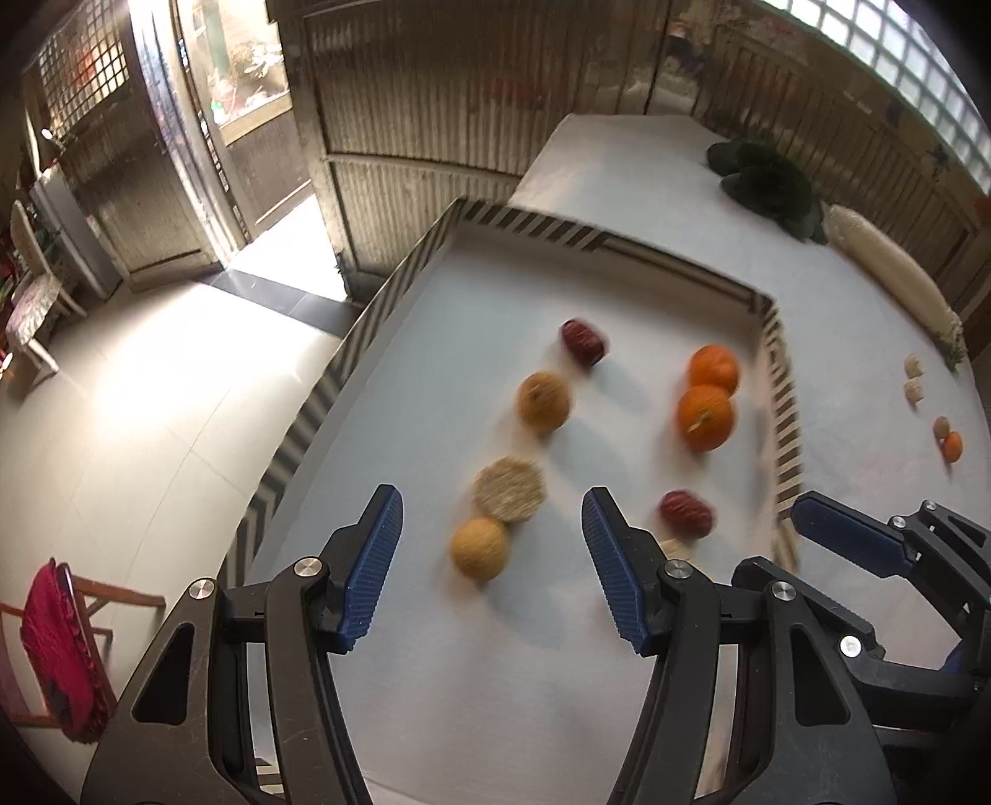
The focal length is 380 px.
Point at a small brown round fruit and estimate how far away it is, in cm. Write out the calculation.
Pixel: (542, 398)
Opposite edges: (524, 422), (565, 380)
Size in pixels = √((565 - 524)² + (422 - 380)²) = 59 px
Physical size ≈ 2.6 cm
Distance from the camera = focal length · physical size / size in pixels = 380 · 2.6 / 59 = 16.7 cm
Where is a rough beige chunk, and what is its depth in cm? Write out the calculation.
Pixel: (511, 493)
Opposite edges: (486, 513), (534, 465)
Size in pixels = √((534 - 486)² + (513 - 465)²) = 68 px
Physical size ≈ 2.7 cm
Distance from the camera = focal length · physical size / size in pixels = 380 · 2.7 / 68 = 15.1 cm
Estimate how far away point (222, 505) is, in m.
0.898
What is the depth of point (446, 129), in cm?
63.7
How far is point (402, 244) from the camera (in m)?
0.988
